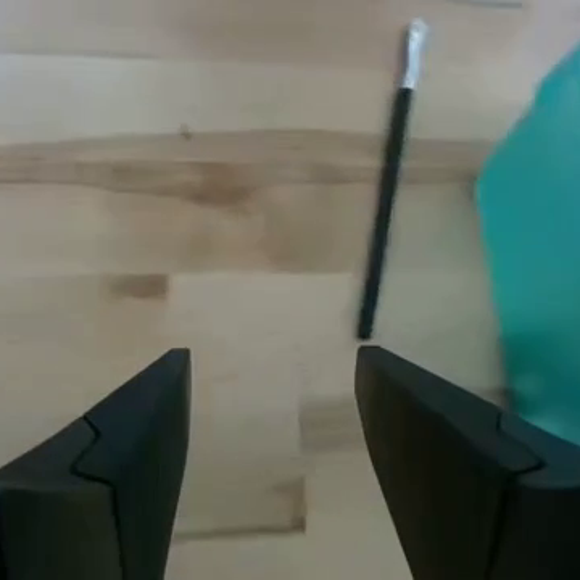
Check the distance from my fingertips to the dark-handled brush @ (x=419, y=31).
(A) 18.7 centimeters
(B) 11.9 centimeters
(A) 18.7 centimeters
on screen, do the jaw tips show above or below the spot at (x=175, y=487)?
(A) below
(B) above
(B) above
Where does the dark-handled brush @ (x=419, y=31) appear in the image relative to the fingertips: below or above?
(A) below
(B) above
(B) above
